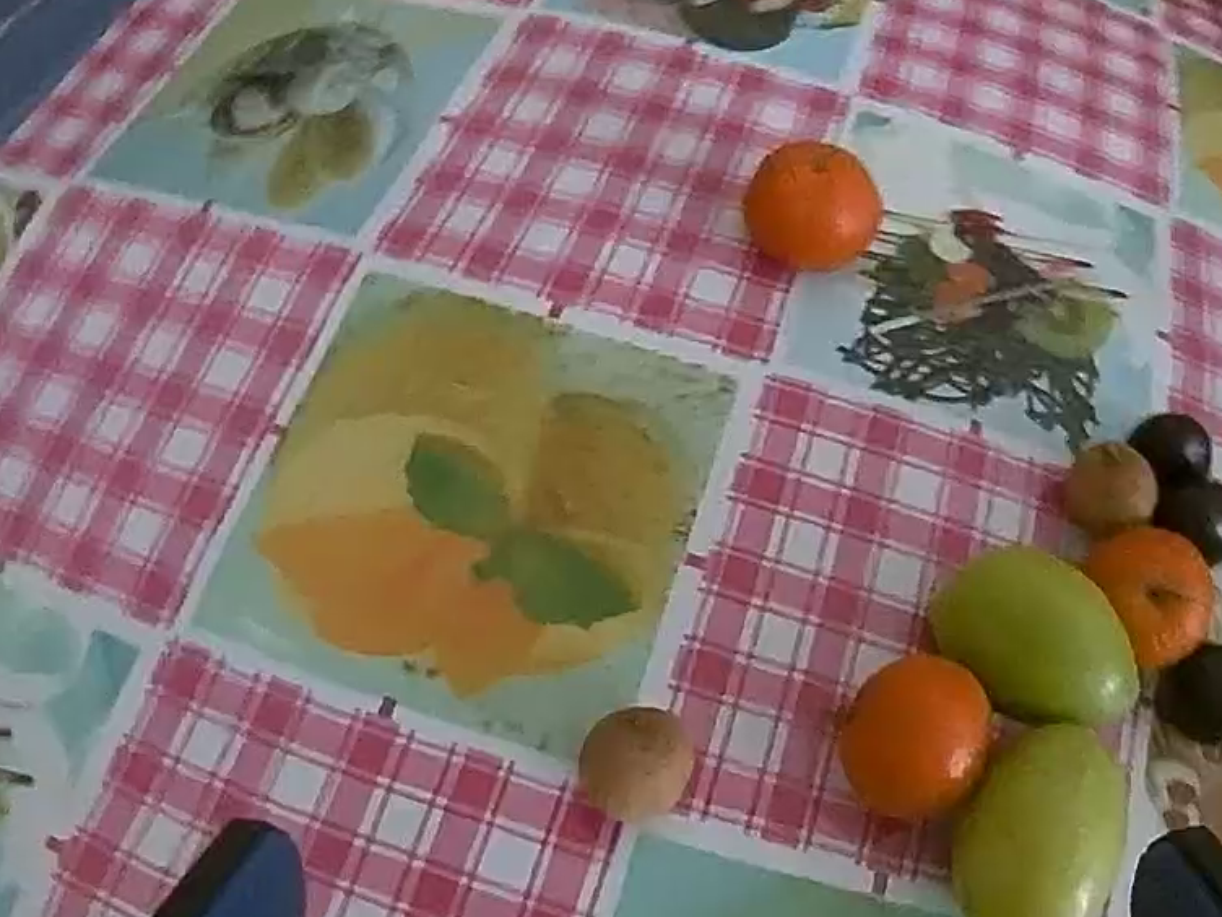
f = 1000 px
> If a printed copy of the photo were rotated by 180 degrees twice, where would the orange seen at (914,743) be, left or right?
right
> Assuming grippers parked at each side edge of the image and the closer one picks things up, will the left gripper pick up the green mango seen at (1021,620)?
no
